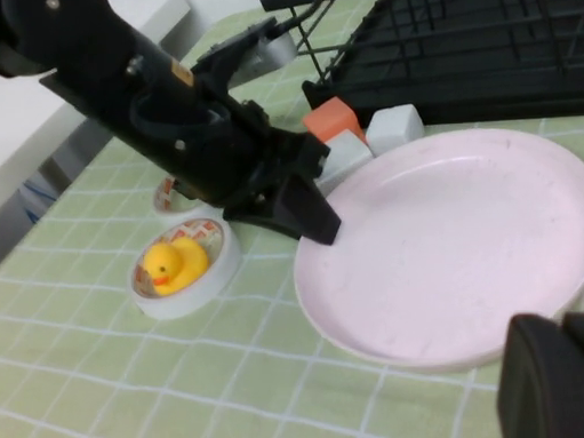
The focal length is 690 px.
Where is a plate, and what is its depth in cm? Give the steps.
Position in the image: (452, 245)
Edge pixels: (320, 333), (580, 160)
Size in the image = √((580 - 320)² + (333 - 160)²) = 312 px
True size ≈ 19.4 cm
Distance = focal length × true size / size in the image = 690 × 19.4 / 312 = 42.9 cm
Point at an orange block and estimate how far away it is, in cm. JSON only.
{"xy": [332, 121], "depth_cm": 53.6}
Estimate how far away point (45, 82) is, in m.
0.377
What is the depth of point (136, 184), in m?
0.659
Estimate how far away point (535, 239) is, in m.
0.414
